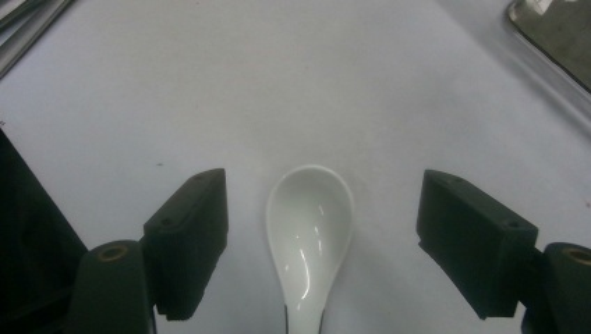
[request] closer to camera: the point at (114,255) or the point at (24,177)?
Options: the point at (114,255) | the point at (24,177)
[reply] the point at (114,255)
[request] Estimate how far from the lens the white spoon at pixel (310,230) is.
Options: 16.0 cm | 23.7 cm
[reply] 16.0 cm
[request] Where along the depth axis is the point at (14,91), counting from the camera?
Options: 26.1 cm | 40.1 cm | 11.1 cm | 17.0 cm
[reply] 17.0 cm
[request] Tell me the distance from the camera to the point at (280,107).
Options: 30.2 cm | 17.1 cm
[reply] 17.1 cm
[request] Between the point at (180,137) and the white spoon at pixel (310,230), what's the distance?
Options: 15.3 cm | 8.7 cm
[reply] 8.7 cm
